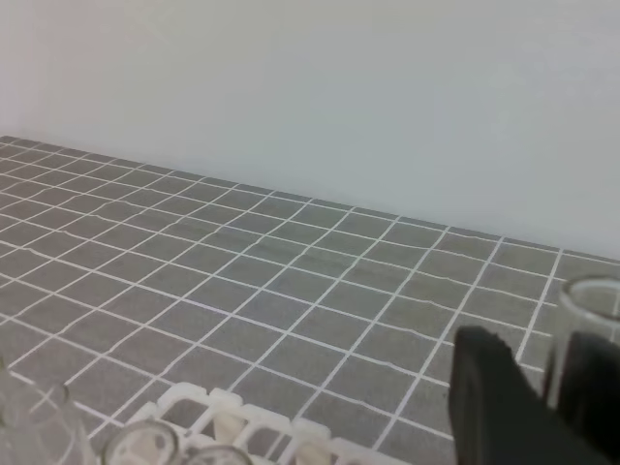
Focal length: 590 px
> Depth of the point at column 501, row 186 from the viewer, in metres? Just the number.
0.527
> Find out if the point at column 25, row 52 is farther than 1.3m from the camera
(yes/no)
no
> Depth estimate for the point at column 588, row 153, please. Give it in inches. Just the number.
18.7
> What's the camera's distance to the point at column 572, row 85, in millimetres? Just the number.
461
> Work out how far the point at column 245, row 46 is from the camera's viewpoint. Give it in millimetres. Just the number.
608
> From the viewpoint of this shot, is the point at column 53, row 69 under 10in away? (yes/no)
no
